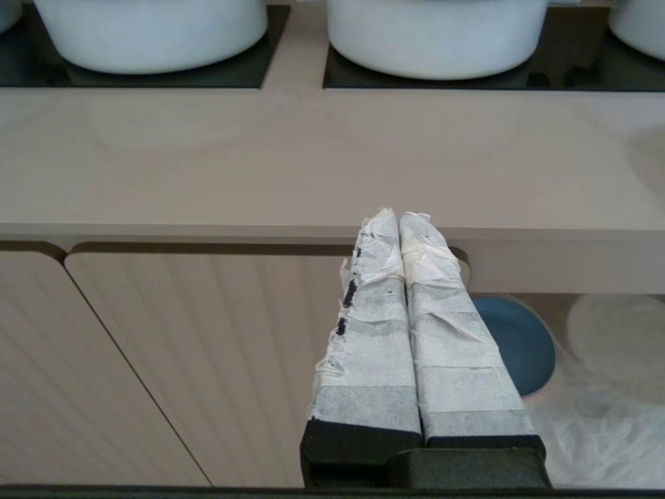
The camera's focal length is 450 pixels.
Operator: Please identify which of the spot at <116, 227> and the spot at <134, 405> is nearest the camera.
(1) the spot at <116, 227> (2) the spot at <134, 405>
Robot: 1
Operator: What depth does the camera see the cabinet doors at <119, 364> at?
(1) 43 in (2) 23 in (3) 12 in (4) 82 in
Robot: 2
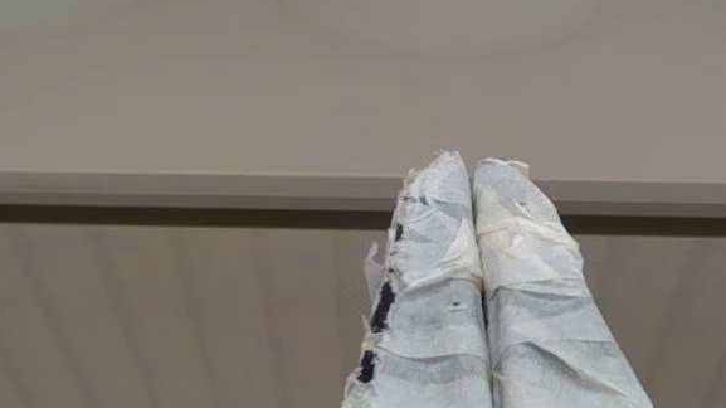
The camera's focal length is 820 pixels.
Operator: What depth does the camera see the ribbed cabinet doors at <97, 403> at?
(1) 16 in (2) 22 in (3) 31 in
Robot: 2
